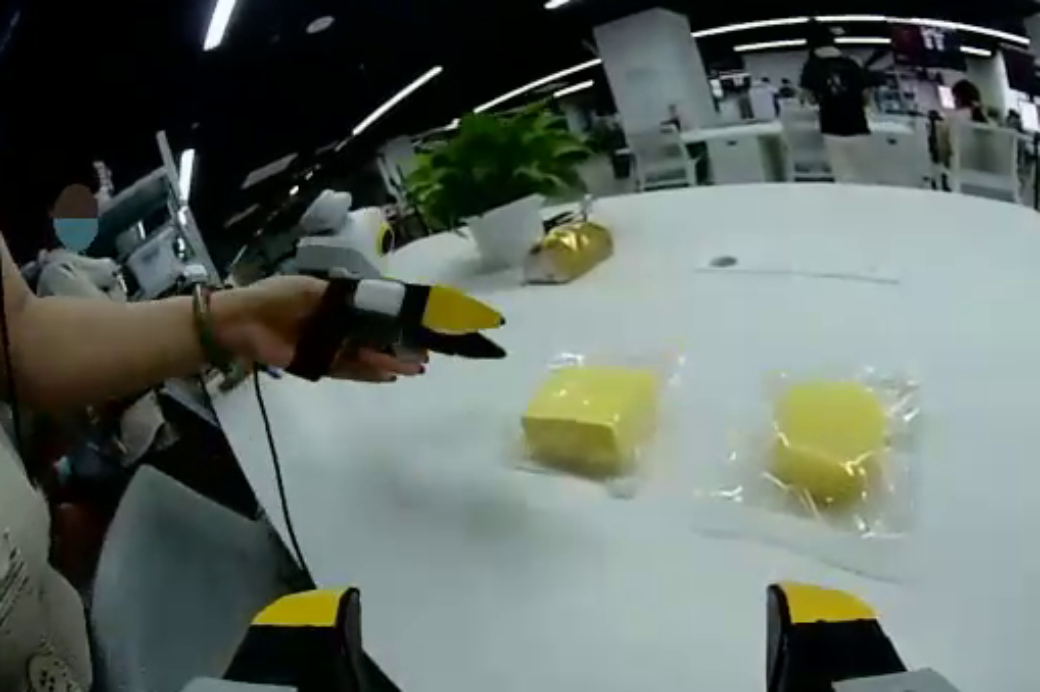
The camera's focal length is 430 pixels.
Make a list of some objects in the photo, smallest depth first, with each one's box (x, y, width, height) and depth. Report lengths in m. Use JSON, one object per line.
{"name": "yellow packaged sponge", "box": [772, 382, 115, 124], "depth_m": 0.215}
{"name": "yellow packaged sponge", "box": [521, 365, 139, 113], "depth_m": 0.292}
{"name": "gold foil package", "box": [525, 220, 88, 64], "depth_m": 0.649}
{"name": "green potted plant", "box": [407, 106, 183, 161], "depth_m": 0.703}
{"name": "white office chair", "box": [783, 114, 51, 68], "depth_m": 2.218}
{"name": "white office chair", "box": [627, 127, 70, 65], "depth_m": 2.978}
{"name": "black monitor", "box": [707, 49, 39, 27], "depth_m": 3.836}

